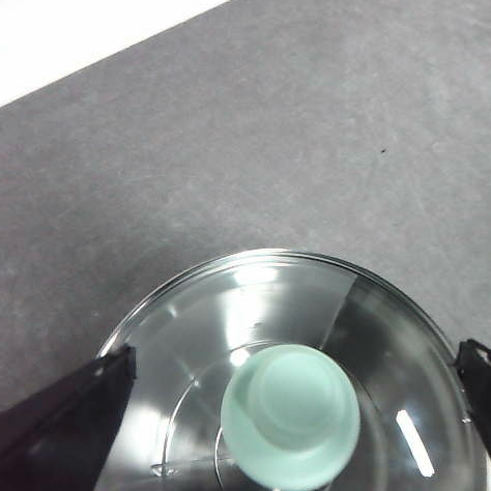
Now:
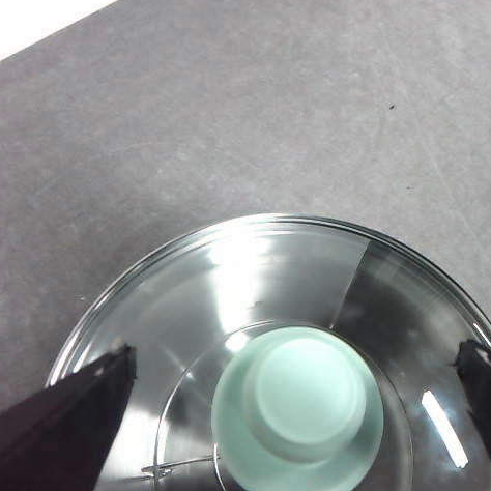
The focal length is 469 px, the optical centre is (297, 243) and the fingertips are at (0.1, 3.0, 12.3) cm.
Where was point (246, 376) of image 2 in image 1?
[251, 379]
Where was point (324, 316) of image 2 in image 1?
[315, 337]
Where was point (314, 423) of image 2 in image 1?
[305, 418]
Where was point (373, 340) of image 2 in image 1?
[355, 359]
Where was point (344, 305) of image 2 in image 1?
[333, 328]
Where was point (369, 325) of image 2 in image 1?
[352, 347]
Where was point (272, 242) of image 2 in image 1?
[273, 272]
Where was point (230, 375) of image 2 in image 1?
[237, 379]
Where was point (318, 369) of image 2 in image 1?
[310, 376]
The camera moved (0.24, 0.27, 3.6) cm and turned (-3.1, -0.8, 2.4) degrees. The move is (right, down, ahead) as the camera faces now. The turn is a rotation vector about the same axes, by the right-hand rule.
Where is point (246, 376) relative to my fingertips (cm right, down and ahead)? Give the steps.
Match in image 1: (251, 379)
Lens distortion: small
With the camera's turn undone = (251, 379) rotated by (3.1, 0.8, -2.4) degrees = (263, 353)
Shift in y = 353 - 376 = -23 px
Pixels from centre = 353 - 243 = 110 px
Depth = (focal length × move down - pixels from centre × move ahead) / shift = (469 × 0.27 - 110 × 3.6) / (-23) = (126.63 - 396) / (-23) = -269.37 / (-23) = 11.7 cm
Right of the camera = (x - centre x) × depth / focal length = (246 - 297) × 11.7 / 469 = -1.3 cm
Down from the camera = (y - centre y) × depth / focal length = (376 - 243) × 11.7 / 469 = 3.3 cm
From the fingertips = (right, down, depth) - fingertips = (-1.3, 3.3, 11.7) - (0.1, 3.0, 12.3) = (-1.4, 0.3, -0.6) cm
Between the fingers? yes
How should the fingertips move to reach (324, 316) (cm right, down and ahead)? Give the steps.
Match in image 1: (315, 337)
Lens distortion: small
With the camera's turn undone = (315, 337) rotated by (3.1, 0.8, -2.4) degrees = (325, 310)
Shift in y = 310 - 316 = -6 px, too small to triangulate
Estimated depth ≈ 21.5 cm
Right of the camera = (x - centre x) × depth / focal length = (324 - 297) × 21.5 / 469 = 1.2 cm
Down from the camera = (y - centre y) × depth / focal length = (316 - 243) × 21.5 / 469 = 3.3 cm
From the fingertips = (right, down, depth) - fingertips = (1.2, 3.3, 21.5) - (0.1, 3.0, 12.3) = (1.1, 0.3, 9.2) cm
Between the fingers? no
